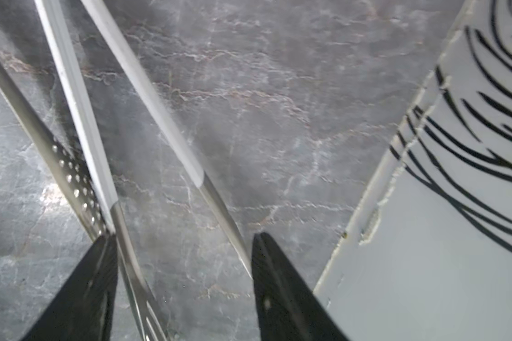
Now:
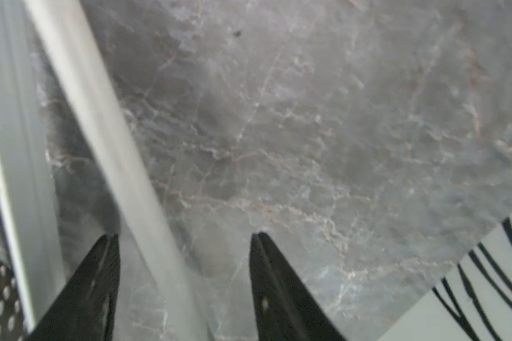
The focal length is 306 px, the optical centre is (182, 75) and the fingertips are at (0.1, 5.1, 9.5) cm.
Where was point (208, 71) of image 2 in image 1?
[179, 2]
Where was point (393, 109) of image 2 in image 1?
[307, 8]
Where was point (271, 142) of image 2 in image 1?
[230, 44]
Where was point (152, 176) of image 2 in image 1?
[158, 80]
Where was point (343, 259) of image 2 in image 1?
[308, 130]
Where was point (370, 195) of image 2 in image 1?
[312, 74]
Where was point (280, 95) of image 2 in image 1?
[228, 10]
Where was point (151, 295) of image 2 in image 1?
[175, 174]
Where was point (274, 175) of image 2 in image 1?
[239, 68]
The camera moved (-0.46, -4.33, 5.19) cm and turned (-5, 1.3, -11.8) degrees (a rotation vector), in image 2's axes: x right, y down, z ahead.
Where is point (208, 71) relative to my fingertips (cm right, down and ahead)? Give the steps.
In image 1: (179, 2)
Lens distortion: small
Corrected for the turn = (179, 2) rotated by (5, -1.3, 11.8) degrees = (190, -26)
Shift in y = -26 - 71 = -97 px
Pixels from centre = -26 - 75 = -101 px
Depth = (focal length * move down - pixels from centre * move ahead) / shift = (306 * (-4.33) - (-101) * 5.19) / (-97) = (-1324.98 - (-524.19)) / (-97) = -800.79 / (-97) = 8.3 cm
Right of the camera = (x - centre x) * depth / focal length = (208 - 182) * 8.3 / 306 = 0.7 cm
Down from the camera = (y - centre y) * depth / focal length = (71 - 75) * 8.3 / 306 = -0.1 cm
From the fingertips = (right, down, depth) - fingertips = (0.7, -0.1, 8.3) - (0.1, 5.1, 9.5) = (0.6, -5.2, -1.2) cm
Is that point where the fingertips would close? no
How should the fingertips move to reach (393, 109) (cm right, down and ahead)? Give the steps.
In image 1: (307, 8)
Lens distortion: small, but non-square pixels can throw off triangulation
Depth by eye ≈ 10.5 cm
Right of the camera = (x - centre x) * depth / focal length = (393 - 182) * 10.5 / 306 = 7.2 cm
Down from the camera = (y - centre y) * depth / focal length = (109 - 75) * 10.5 / 306 = 1.2 cm
From the fingertips = (right, down, depth) - fingertips = (7.2, 1.2, 10.5) - (0.1, 5.1, 9.5) = (7.1, -3.9, 1.0) cm
Is that point where the fingertips would close? no
